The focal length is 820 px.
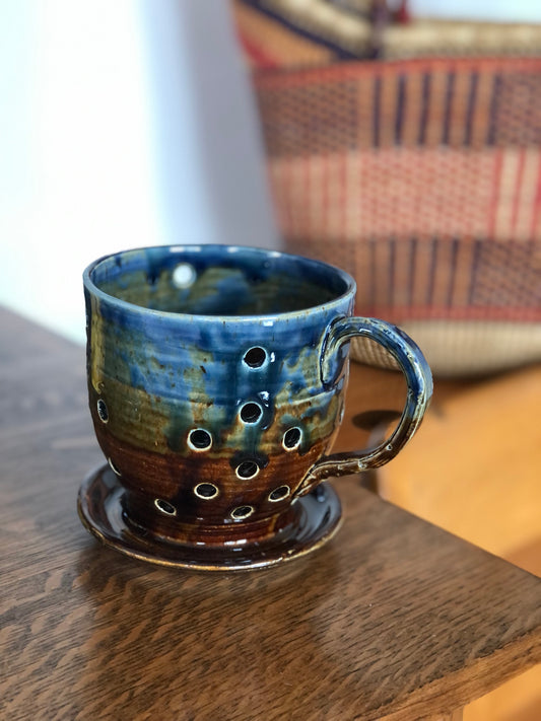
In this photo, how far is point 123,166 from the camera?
44.0 inches

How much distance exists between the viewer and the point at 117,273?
40 centimetres

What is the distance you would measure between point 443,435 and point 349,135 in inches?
13.0

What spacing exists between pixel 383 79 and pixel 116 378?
0.56 m

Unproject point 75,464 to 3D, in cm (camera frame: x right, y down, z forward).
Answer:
(-11, 6, 46)

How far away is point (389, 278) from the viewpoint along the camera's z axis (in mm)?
892

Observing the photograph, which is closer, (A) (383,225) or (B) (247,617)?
(B) (247,617)

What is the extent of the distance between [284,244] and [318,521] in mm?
585

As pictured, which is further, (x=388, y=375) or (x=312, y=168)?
(x=312, y=168)

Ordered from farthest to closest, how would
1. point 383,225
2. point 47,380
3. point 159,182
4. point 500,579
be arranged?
point 159,182, point 383,225, point 47,380, point 500,579

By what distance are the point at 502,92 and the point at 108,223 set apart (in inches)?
22.2

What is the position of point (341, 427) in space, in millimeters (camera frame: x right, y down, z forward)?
(35, 33, 401)

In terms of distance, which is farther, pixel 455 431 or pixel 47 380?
pixel 455 431

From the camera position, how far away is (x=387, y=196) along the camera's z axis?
0.85 m

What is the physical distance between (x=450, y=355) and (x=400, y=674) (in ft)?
2.09

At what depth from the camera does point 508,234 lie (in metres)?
0.86

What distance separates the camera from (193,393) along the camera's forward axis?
327 mm

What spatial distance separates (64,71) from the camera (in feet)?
3.44

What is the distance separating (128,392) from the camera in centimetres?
34

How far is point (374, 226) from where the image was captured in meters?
0.87

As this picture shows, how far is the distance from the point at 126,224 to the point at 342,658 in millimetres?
906

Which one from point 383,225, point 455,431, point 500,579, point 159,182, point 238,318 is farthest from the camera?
point 159,182

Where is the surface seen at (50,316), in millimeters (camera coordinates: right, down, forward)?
(-310, -61, 1153)
